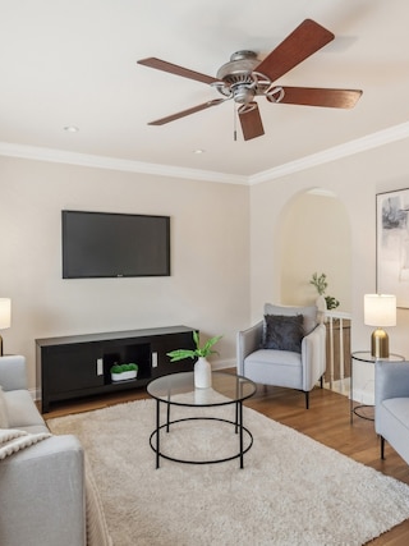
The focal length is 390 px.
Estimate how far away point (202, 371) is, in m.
2.764
